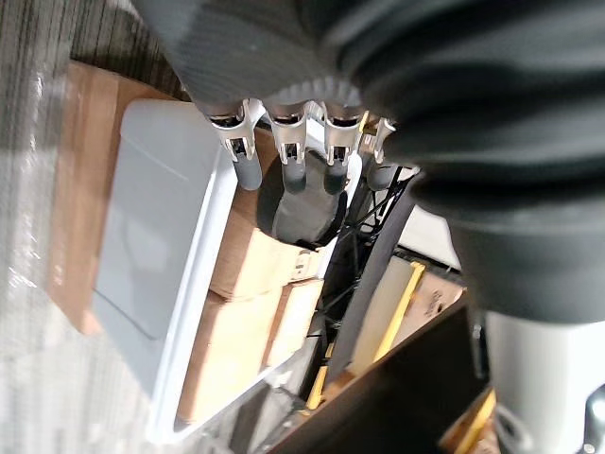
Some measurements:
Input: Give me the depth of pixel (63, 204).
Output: 58.6 cm.
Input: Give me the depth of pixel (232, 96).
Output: 9.4 cm.
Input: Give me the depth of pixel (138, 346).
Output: 48.5 cm.
